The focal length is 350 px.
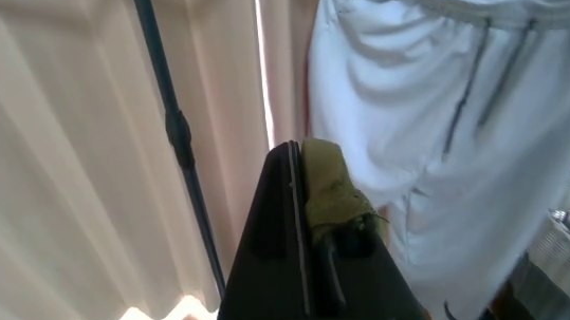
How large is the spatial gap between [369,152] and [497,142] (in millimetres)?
224

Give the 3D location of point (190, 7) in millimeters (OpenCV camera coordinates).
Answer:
(-168, -271, 615)

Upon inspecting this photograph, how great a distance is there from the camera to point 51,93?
59.2 centimetres

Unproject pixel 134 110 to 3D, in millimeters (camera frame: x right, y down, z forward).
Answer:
(-308, -102, 699)

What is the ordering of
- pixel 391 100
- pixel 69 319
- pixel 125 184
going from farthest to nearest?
pixel 69 319, pixel 125 184, pixel 391 100

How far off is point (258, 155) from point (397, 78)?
0.35 m

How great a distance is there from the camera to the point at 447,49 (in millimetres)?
511

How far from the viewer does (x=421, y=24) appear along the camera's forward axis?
0.52m

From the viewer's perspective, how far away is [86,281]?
39.14 inches

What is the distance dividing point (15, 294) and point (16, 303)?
0.173 feet

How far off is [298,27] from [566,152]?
45.7 cm

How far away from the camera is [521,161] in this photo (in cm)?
50.8

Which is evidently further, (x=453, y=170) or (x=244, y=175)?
(x=244, y=175)

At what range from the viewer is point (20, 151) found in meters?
0.70

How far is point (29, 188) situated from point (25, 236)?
0.16 meters

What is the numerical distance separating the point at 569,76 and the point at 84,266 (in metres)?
1.13

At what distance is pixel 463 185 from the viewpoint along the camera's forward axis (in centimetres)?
58.2

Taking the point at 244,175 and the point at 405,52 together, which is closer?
the point at 405,52

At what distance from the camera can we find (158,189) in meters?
0.86

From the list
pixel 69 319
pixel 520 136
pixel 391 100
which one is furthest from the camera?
pixel 69 319

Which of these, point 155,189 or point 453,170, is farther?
point 155,189

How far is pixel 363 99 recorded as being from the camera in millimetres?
655

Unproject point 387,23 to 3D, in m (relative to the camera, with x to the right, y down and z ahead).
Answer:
(0.157, -0.210, 0.543)
